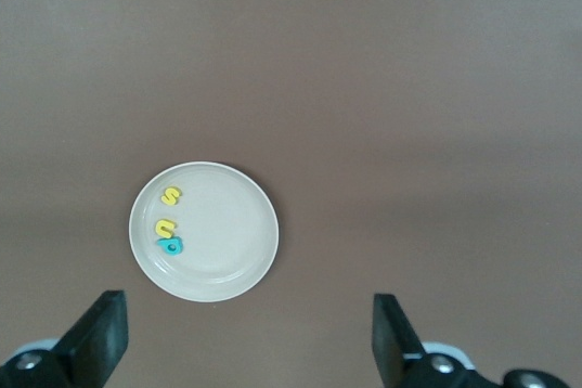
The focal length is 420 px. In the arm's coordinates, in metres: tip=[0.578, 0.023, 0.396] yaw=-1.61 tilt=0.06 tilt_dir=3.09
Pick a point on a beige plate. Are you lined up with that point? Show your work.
Beige plate: at (225, 251)
Where the gripper would land: (270, 144)
Offset right in the picture ≈ -0.063 m
Offset up in the picture ≈ -0.151 m
Picture right, in the arm's axes = (cos(yaw), sin(yaw)) = (cos(-1.61), sin(-1.61)) = (-0.039, -0.999)
Picture up, in the arm's axes = (-sin(yaw), cos(yaw)) = (0.999, -0.039)
Move = offset right * picture right + offset up * picture up = -0.063 * (-0.039, -0.999) + (-0.151) * (0.999, -0.039) = (-0.148, 0.069) m
Target = tip + move = (0.578, 0.023) + (-0.148, 0.069) = (0.430, 0.092) m
Length of the move = sqrt((-0.148)^2 + 0.069^2) = 0.163 m
Lined up (within 0.02 m)? 0.163 >= 0.02, so no
